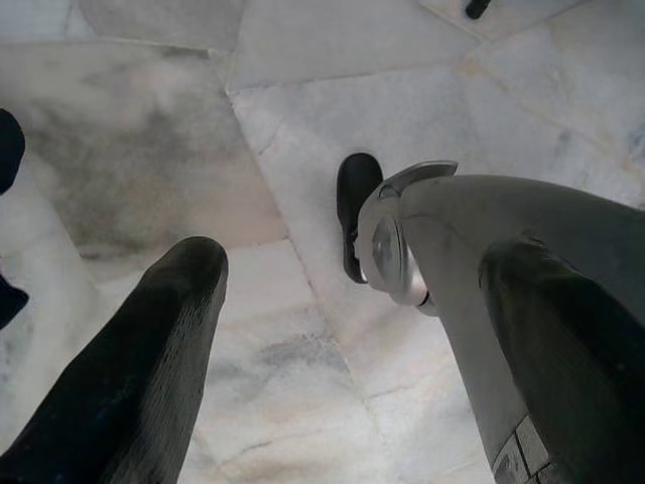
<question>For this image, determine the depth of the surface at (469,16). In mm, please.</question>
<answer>555 millimetres.</answer>
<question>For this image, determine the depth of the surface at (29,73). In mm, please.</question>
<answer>537 millimetres.</answer>
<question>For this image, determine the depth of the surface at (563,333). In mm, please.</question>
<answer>69 millimetres.</answer>
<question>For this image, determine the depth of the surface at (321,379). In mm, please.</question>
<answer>643 millimetres.</answer>
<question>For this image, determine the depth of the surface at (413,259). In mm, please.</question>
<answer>224 millimetres.</answer>
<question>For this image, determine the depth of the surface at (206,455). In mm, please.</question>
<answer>655 millimetres.</answer>
